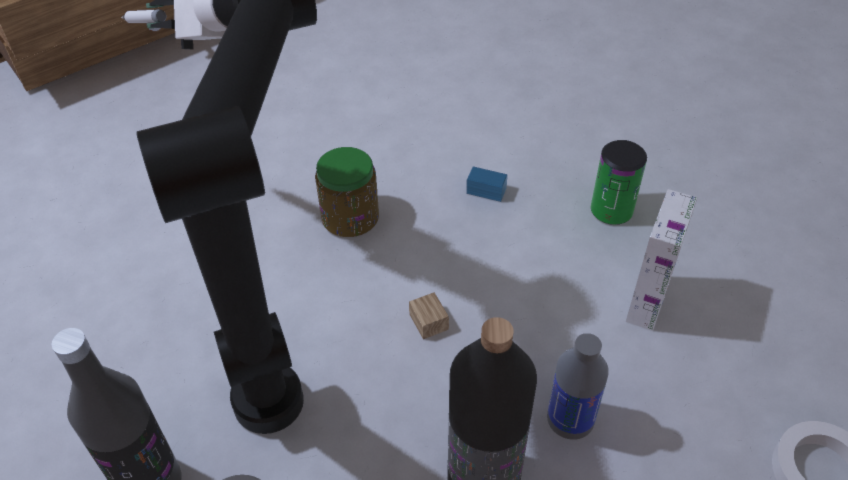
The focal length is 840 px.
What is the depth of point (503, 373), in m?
0.800
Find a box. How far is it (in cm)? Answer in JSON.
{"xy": [660, 258], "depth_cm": 105.3}
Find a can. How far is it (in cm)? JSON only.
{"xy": [618, 181], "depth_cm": 121.6}
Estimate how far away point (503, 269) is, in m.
1.234
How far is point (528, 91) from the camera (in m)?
1.505
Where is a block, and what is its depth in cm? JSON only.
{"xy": [486, 184], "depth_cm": 130.5}
